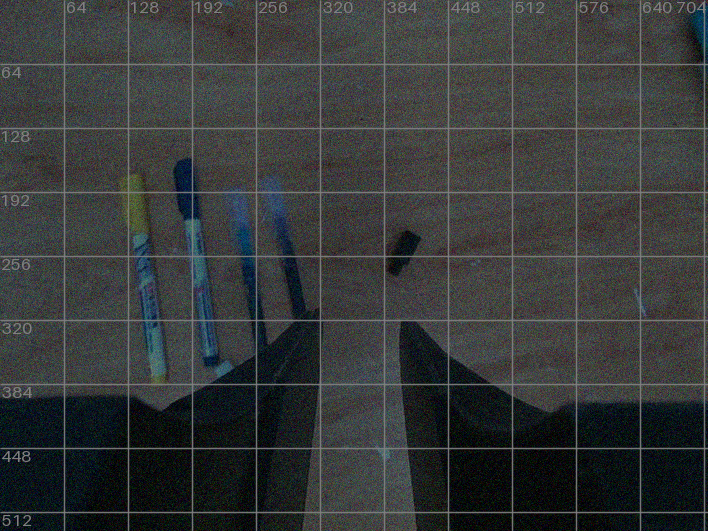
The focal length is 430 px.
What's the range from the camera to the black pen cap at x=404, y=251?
The camera depth at the black pen cap at x=404, y=251 is 317 millimetres.
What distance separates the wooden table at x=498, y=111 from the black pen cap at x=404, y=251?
Going straight from the wooden table at x=498, y=111 to the black pen cap at x=404, y=251 covers 147 millimetres.
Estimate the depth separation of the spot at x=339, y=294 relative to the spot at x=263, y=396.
Seen from the camera, the spot at x=339, y=294 lies further off than the spot at x=263, y=396 by about 238 millimetres.
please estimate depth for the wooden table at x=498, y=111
From the viewpoint of this photo, the wooden table at x=498, y=111 is 354 millimetres away.
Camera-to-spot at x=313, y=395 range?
By my estimate, the spot at x=313, y=395 is 131 millimetres from the camera.
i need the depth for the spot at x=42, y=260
The estimated depth of the spot at x=42, y=260 from the camera is 279 millimetres.
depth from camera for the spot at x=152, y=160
The spot at x=152, y=160 has a depth from the camera of 297 millimetres.
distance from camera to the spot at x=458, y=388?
By my estimate, the spot at x=458, y=388 is 84 millimetres from the camera.
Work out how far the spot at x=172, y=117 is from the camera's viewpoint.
The image puts the spot at x=172, y=117 at a depth of 302 millimetres.
